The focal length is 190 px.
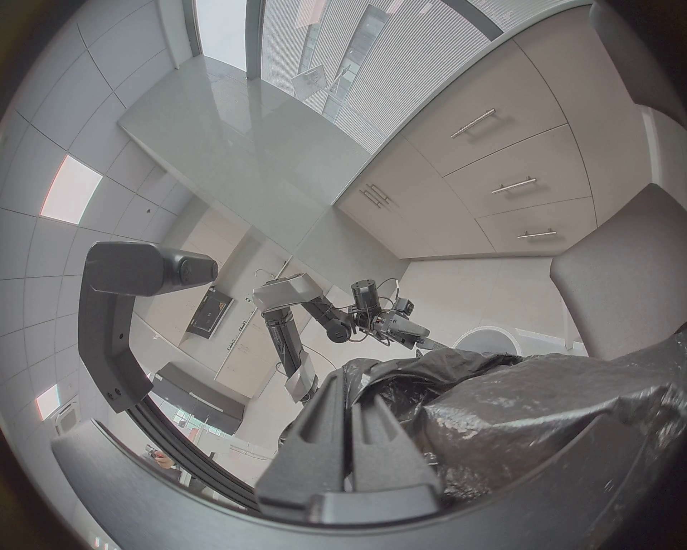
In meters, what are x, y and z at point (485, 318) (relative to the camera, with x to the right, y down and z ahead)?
(0.632, 0.193, 0.694)

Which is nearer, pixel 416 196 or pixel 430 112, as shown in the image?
pixel 430 112

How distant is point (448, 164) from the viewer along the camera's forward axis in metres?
0.514

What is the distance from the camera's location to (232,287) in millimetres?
2668

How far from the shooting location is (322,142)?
1.197 m

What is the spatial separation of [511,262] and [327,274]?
1.080m

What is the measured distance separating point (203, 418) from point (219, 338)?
1.454 metres

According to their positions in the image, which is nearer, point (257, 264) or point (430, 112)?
point (430, 112)

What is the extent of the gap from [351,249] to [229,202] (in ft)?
2.908

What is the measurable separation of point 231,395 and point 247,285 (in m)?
2.049

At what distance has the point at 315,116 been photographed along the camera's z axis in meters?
1.150

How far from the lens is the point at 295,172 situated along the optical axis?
1.154 m

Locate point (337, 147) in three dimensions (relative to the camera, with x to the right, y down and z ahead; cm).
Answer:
(-4.8, -96.8, 124.1)

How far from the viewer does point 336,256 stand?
1280mm

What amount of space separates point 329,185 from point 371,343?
1186 mm

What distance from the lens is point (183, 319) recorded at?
2.260 m

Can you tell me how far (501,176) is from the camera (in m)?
0.417

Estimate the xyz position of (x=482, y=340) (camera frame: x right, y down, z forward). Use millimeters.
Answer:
(447, 209, 495)

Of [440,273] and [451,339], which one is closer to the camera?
[451,339]

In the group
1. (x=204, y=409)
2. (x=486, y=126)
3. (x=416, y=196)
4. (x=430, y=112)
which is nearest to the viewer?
(x=486, y=126)

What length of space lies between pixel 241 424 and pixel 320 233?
11.264 ft

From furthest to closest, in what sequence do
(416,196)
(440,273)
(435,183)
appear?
(440,273)
(416,196)
(435,183)

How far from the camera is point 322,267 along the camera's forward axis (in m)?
1.251
